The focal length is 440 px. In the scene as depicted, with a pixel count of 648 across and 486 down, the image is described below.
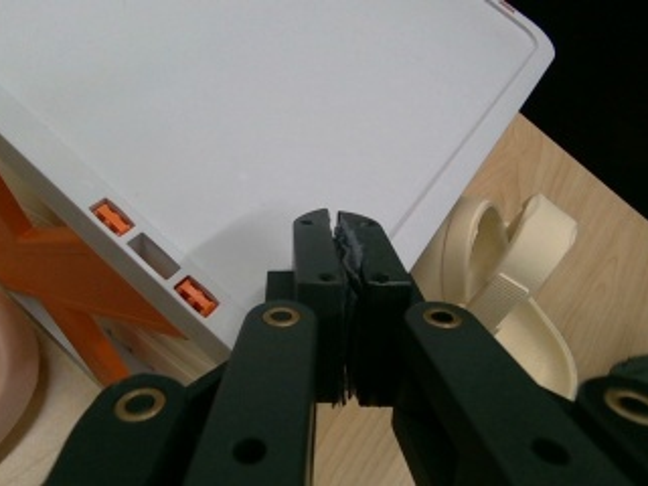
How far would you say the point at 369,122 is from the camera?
0.501ft

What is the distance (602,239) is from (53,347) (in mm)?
503

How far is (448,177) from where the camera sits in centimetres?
15.1

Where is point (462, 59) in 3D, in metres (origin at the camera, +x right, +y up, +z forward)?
(0.061, 0.081, 0.198)

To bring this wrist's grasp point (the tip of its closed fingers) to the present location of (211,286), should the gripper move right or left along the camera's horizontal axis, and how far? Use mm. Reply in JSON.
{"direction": "left", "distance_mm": 26}

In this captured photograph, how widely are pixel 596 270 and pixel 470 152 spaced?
0.36 m

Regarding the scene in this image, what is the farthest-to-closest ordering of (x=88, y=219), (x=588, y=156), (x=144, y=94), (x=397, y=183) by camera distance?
(x=588, y=156), (x=397, y=183), (x=144, y=94), (x=88, y=219)

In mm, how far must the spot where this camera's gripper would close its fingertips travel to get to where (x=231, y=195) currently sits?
33

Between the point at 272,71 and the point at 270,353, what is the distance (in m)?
0.11

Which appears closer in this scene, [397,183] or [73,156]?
[73,156]

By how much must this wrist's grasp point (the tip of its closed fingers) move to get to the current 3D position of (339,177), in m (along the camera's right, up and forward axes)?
(0.004, 0.027, 0.020)

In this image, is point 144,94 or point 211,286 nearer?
point 211,286

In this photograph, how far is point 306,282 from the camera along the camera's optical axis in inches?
3.06

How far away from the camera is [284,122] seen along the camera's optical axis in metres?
0.14

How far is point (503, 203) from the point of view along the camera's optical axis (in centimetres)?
44.1

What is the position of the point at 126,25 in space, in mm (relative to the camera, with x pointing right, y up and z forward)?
(-61, 68, 131)

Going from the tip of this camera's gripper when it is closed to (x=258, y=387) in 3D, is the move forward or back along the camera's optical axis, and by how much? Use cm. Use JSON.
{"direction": "back", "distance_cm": 5.7}

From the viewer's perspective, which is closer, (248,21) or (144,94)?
(144,94)

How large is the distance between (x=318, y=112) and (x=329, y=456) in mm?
203

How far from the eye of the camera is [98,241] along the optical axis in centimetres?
9.8

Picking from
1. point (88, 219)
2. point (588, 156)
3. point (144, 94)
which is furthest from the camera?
point (588, 156)

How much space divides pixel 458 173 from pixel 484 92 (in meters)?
0.06

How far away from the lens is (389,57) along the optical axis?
0.18m

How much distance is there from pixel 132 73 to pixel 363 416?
23.5cm

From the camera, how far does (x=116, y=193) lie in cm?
10.0

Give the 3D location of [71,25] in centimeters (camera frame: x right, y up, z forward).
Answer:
(-7.4, 6.4, 12.3)

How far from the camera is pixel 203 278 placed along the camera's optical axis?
0.10 m
